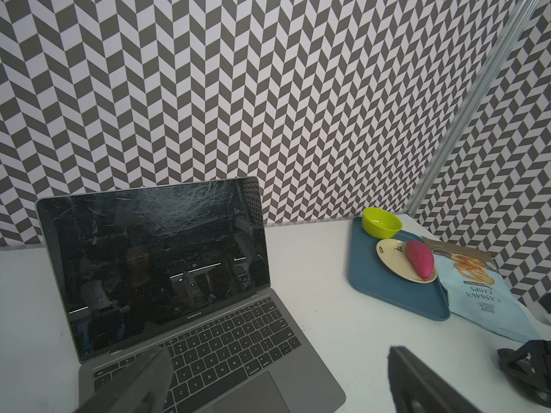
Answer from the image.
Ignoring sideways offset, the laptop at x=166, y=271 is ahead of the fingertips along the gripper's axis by 22.0 centimeters.
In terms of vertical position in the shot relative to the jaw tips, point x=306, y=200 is further up.
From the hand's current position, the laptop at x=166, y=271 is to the left.
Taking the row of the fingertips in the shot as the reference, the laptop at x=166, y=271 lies above it.
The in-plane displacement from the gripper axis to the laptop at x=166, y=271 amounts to 14.0 centimeters to the left and 14.9 centimeters down.
